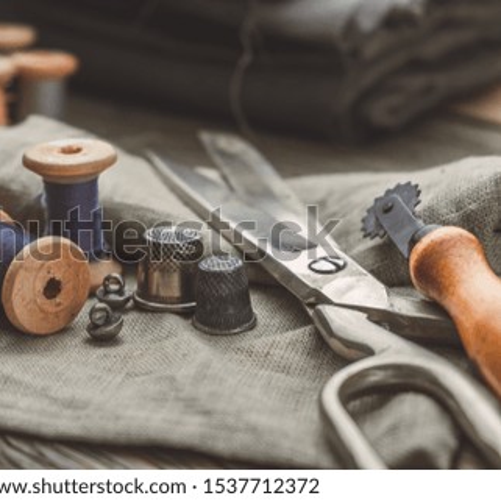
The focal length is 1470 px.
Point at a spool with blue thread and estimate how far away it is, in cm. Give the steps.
Location: (75, 195)
Edge pixels: (60, 141), (100, 284)
Size in pixels = √((100 − 60)² + (284 − 141)²) = 148 px
Physical size ≈ 4.4 cm
Depth = focal length × physical size ÷ size in pixels = 1470 × 4.4 ÷ 148 = 43.7 cm
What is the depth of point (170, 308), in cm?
42.3
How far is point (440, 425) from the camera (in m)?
0.36
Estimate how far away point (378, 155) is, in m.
0.57
